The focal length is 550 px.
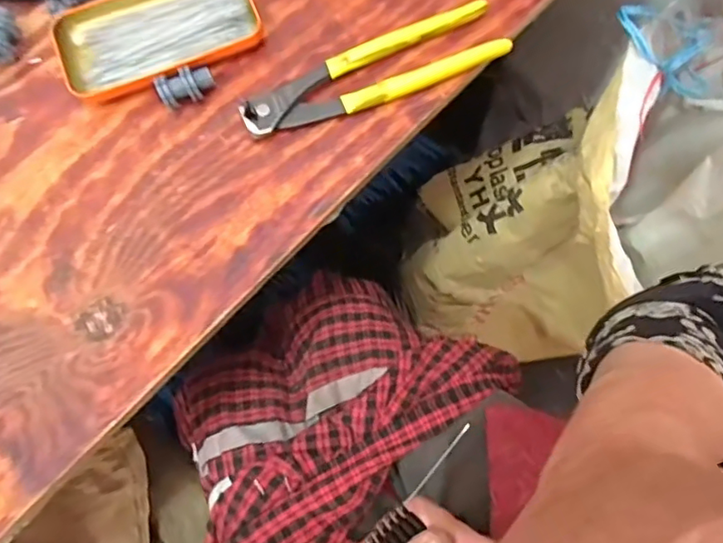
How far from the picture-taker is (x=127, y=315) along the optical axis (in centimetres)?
38.7

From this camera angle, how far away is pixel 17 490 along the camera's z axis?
0.369 meters

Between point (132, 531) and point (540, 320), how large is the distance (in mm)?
663

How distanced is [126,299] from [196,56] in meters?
0.184

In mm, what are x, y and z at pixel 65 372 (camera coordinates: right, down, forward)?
(-190, 64, 383)

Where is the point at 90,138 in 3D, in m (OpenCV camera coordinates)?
(-0.197, -0.099, 0.422)

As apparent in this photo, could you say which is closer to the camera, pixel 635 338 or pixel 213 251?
pixel 635 338

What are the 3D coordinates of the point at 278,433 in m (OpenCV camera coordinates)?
(-0.080, 0.160, 0.569)

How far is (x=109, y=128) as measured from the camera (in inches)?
16.64

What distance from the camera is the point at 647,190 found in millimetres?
697

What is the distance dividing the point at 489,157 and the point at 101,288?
60.9 centimetres

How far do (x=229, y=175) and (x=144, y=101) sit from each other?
9.3 cm

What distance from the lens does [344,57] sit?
1.325 ft

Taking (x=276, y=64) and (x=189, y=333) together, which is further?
(x=276, y=64)

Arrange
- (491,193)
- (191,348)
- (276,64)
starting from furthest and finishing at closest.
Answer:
(491,193)
(276,64)
(191,348)

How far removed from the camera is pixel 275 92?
0.403 metres

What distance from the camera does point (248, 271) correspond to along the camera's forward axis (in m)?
0.387

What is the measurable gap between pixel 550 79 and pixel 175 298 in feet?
3.092

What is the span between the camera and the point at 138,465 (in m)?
0.741

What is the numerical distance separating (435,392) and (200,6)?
1.297ft

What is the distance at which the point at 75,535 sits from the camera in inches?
26.61

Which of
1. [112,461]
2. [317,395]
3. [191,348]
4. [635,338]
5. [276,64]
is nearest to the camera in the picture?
[635,338]
